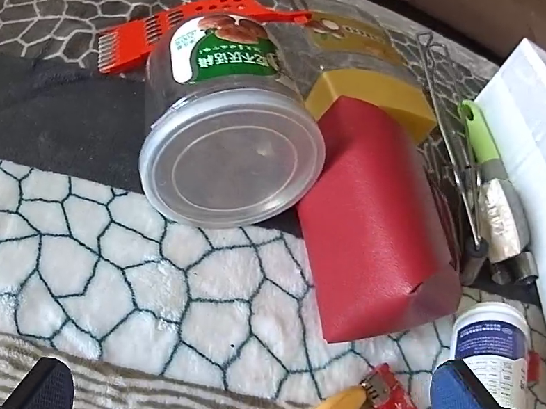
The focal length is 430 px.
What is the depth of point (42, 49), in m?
0.256
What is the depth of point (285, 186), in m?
0.208
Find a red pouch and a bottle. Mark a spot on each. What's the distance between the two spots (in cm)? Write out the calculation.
Red pouch: pixel (373, 222), depth ≈ 18.5 cm
Bottle: pixel (491, 341), depth ≈ 19.4 cm
Offset across the image ≈ 9.3 cm
Depth offset = 19.4 − 18.5 = 0.9 cm
Straight-line distance = √(offset across the image² + depth offset²) = √(9.3² + 0.9²) = 9.3 cm
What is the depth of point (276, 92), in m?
0.170
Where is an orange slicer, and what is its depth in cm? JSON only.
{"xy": [133, 41], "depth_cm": 26.8}
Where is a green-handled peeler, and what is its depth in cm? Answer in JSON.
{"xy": [484, 139], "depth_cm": 34.6}
